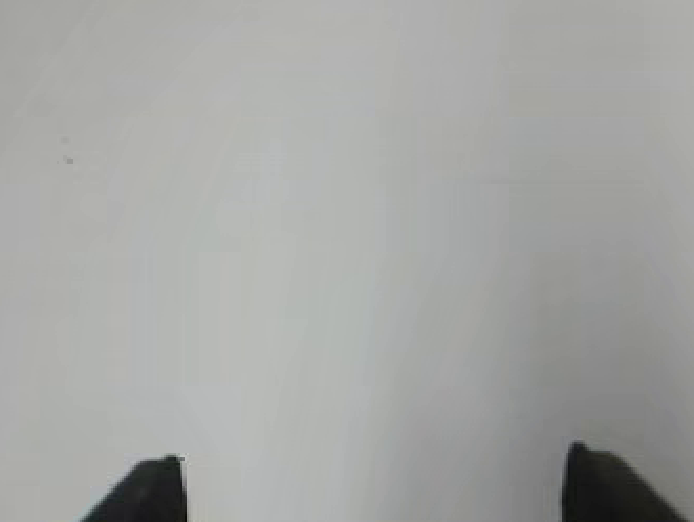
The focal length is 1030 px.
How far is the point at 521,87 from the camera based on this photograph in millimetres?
365

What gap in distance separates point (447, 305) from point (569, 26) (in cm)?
11.5

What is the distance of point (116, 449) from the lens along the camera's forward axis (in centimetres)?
32.9

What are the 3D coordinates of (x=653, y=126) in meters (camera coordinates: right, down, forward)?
(0.105, -0.046, 0.352)

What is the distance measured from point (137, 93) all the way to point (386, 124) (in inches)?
3.67

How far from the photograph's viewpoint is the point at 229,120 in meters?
0.37

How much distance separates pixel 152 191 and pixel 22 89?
6.8 cm

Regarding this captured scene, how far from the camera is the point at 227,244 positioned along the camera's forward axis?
13.95 inches

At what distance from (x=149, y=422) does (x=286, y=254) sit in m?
0.07

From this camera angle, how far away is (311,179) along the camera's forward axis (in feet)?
1.18

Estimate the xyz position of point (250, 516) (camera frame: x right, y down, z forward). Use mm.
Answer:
(-30, 79, 316)

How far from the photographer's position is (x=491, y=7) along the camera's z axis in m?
0.38

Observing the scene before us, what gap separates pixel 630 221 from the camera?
1.112 ft

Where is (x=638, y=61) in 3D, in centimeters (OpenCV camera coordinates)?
(10.2, -7.0, 36.2)

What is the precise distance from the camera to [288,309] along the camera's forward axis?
1.122 feet

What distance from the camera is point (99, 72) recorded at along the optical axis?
0.39 metres

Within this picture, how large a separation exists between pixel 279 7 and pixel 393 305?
0.418ft

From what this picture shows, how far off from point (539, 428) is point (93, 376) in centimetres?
14.6
